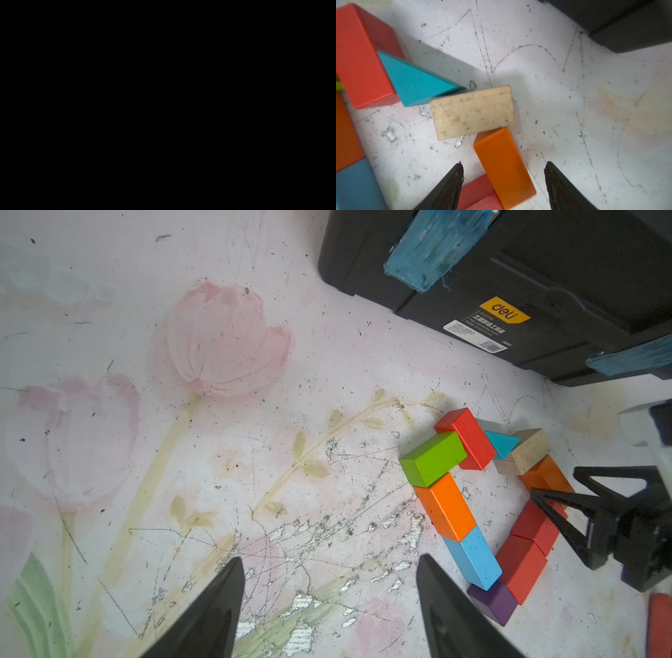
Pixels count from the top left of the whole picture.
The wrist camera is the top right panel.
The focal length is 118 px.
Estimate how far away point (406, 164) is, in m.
0.115
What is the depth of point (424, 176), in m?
0.117
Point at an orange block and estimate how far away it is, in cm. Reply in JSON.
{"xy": [495, 145], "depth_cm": 9.1}
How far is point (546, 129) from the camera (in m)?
0.124
